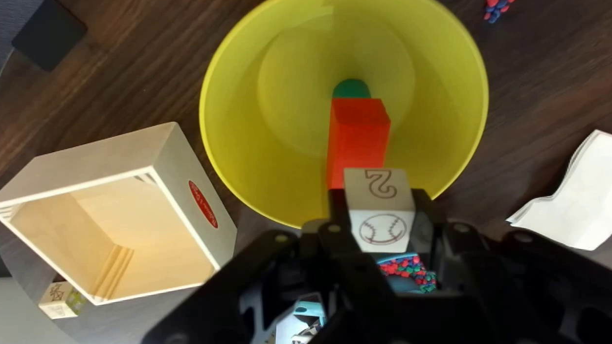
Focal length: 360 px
Input: How far is the spot at pixel [413, 53] from me, looking through this camera, in mm?
Output: 247 mm
Input: The spot at pixel [556, 123] is how far from the camera, in mm?
Output: 299 mm
Input: Tell me which of the spot at pixel [251, 234] and the spot at pixel [533, 29] sits nearer to the lens.
Output: the spot at pixel [533, 29]
Input: Of the spot at pixel [530, 57] and the spot at pixel [155, 194], which one is farther from the camera?
Output: the spot at pixel [155, 194]
Input: The spot at pixel [162, 96] is how far from the camera, in mm?
Output: 276 mm
